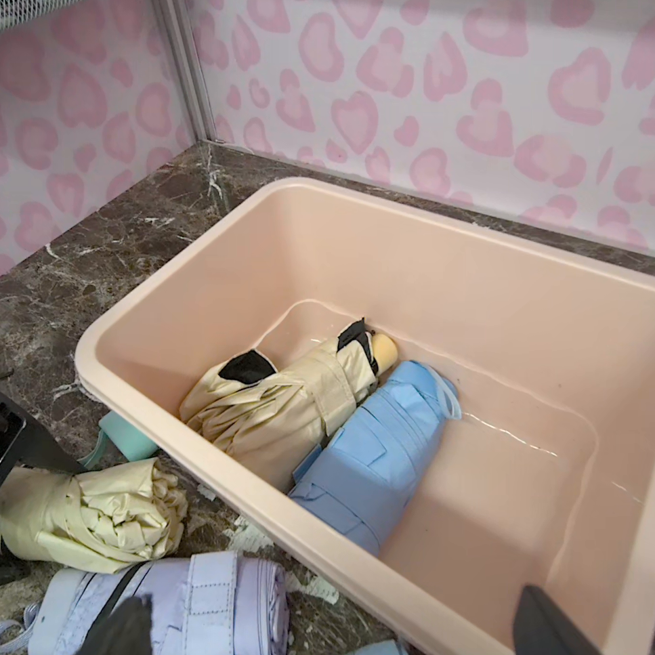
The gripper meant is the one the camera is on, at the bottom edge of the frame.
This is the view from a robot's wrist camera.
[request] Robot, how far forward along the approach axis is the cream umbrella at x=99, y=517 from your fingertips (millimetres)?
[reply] Approx. 153 mm
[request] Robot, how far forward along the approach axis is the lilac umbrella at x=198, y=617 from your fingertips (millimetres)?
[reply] Approx. 113 mm
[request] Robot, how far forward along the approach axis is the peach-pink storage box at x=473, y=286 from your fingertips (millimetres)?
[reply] Approx. 239 mm
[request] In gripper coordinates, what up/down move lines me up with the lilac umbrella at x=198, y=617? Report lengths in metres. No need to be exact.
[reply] 0.15 m down
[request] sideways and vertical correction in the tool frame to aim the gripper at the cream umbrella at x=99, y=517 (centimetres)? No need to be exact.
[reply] 14 cm to the left, 12 cm down
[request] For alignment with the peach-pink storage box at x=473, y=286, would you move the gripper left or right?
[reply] Right
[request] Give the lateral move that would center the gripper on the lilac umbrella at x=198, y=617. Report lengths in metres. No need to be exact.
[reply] 0.07 m to the left
